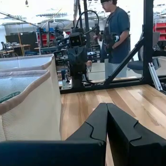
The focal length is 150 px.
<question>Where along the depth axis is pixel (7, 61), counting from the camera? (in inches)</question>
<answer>23</answer>
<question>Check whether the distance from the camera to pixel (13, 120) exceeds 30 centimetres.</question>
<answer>no</answer>
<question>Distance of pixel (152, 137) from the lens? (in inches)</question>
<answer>2</answer>
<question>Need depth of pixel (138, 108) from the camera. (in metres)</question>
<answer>0.53</answer>
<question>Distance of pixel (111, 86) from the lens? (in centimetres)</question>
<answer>77</answer>
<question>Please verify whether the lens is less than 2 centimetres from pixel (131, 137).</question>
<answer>no</answer>
